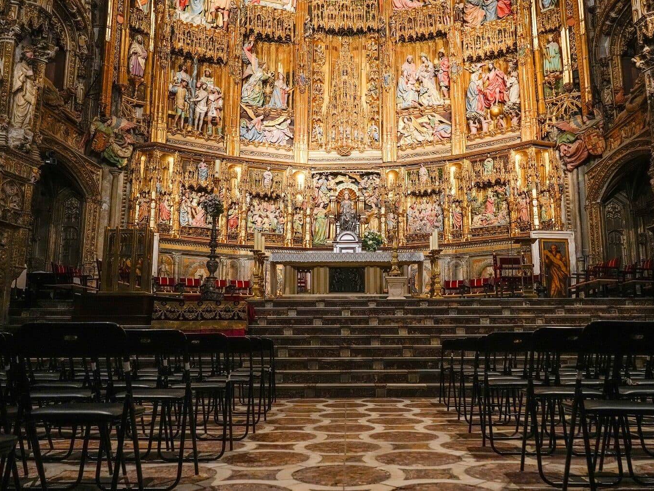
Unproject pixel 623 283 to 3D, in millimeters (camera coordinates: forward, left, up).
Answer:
(11547, -6441, -820)

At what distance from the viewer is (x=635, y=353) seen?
252 cm

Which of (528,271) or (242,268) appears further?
(242,268)

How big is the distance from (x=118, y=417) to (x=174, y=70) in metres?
16.7

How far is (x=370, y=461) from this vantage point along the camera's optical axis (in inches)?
143

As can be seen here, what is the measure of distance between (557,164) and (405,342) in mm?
9215

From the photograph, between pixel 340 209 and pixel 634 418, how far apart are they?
13300 millimetres

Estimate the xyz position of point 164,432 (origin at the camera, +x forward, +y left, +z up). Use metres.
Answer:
(4.64, 1.37, -1.57)

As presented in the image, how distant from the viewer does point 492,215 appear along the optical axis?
1630 centimetres

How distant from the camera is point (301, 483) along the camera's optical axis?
3.10 metres

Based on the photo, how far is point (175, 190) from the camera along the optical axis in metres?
16.5

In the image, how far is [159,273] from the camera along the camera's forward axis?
15625 mm

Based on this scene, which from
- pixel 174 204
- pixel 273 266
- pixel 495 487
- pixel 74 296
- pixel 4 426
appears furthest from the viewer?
pixel 174 204

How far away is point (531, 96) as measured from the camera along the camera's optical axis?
53.6 feet

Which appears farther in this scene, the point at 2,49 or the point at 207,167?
the point at 207,167

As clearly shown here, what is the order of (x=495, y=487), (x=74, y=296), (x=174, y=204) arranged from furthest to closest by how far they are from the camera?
(x=174, y=204), (x=74, y=296), (x=495, y=487)

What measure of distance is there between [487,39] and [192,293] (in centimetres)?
1226

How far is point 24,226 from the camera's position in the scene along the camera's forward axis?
37.8 feet

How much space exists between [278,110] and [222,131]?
2102 mm

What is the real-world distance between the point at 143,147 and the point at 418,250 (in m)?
8.86

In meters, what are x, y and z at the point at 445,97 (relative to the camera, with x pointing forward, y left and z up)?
(18.29, -4.02, 5.03)

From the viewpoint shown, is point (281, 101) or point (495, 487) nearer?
point (495, 487)

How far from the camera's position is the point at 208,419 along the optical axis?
226 inches
